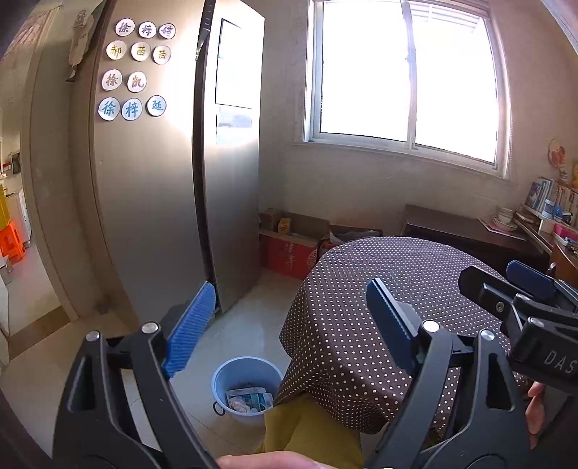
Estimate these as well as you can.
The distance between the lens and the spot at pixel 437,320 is 310 millimeters.
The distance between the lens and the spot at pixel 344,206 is 1492 millimeters.
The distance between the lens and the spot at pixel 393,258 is 523 millimeters.
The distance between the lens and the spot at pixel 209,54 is 695 millimeters.
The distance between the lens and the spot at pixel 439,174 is 1129 millimeters.
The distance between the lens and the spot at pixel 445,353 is 53 millimeters.
